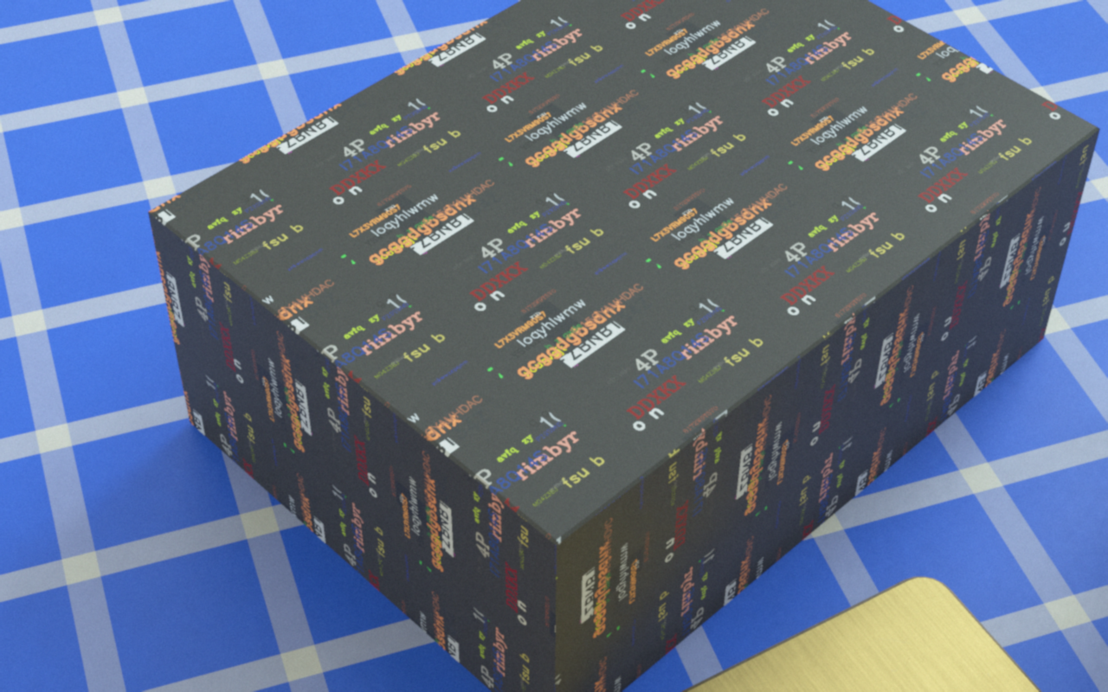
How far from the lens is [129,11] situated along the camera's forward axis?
76.8cm

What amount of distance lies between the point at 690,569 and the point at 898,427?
9.6cm

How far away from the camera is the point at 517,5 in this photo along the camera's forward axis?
618 mm

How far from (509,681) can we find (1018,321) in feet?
0.682

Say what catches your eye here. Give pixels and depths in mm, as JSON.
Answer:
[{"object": "box", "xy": [615, 307], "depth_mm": 522}]

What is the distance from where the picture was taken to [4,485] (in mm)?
597

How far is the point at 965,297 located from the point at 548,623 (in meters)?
0.170

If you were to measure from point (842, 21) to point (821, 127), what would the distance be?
0.054 m

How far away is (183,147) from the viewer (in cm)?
71.0

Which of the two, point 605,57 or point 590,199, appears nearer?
point 590,199

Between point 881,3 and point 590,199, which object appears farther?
point 881,3

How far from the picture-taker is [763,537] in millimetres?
559

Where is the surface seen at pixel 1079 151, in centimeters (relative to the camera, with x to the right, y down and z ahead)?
(15.7, -5.8, 57.5)

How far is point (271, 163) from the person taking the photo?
563 millimetres

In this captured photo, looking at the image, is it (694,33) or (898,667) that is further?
(694,33)

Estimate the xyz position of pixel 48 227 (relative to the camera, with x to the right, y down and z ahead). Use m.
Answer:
(-0.178, -0.042, 0.680)

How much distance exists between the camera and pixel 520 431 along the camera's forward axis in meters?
0.491

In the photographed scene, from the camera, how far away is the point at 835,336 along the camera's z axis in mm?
519
